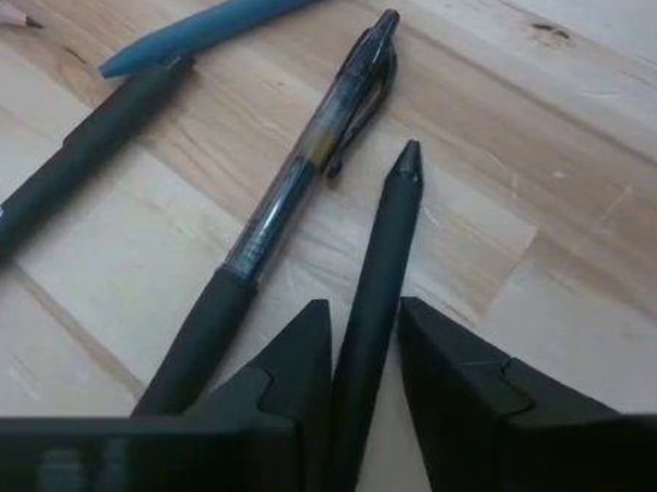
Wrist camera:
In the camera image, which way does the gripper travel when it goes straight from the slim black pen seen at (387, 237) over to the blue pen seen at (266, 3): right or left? left
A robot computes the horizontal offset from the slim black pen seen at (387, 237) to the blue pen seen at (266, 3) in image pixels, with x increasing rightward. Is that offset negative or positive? negative
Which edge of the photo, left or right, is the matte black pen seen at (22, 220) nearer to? left
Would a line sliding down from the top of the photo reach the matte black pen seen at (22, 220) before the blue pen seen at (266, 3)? no
